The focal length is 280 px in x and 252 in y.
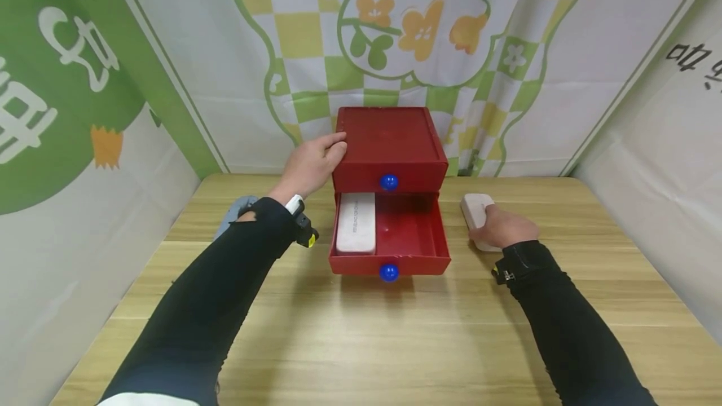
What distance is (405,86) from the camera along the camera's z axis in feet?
1.82

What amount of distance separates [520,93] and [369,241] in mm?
453

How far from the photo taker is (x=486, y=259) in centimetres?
56.0

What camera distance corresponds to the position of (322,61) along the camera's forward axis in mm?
505

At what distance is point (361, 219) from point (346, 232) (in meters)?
0.04

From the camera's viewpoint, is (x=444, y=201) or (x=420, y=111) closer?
(x=420, y=111)

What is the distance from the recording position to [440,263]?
16.81 inches

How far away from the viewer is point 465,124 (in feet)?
2.12

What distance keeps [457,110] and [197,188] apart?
0.66 meters

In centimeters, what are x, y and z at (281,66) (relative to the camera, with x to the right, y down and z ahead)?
(-15.7, -27.0, 49.4)

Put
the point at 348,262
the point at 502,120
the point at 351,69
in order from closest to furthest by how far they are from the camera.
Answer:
the point at 348,262 < the point at 351,69 < the point at 502,120

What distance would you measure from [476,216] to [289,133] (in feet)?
1.49

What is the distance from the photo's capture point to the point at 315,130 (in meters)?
0.61

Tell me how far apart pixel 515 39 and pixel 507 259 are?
44.6 centimetres

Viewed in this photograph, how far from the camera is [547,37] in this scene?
0.48m

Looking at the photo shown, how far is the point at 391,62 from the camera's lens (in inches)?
20.06

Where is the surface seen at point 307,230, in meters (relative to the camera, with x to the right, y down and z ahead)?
(-0.088, 0.045, 0.389)

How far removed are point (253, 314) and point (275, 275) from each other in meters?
0.08

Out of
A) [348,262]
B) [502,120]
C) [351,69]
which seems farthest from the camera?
[502,120]

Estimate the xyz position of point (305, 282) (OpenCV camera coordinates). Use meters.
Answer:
(-0.120, 0.167, 0.516)

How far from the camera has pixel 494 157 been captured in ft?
2.28

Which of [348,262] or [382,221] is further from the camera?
[382,221]

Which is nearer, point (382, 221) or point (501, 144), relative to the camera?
point (382, 221)
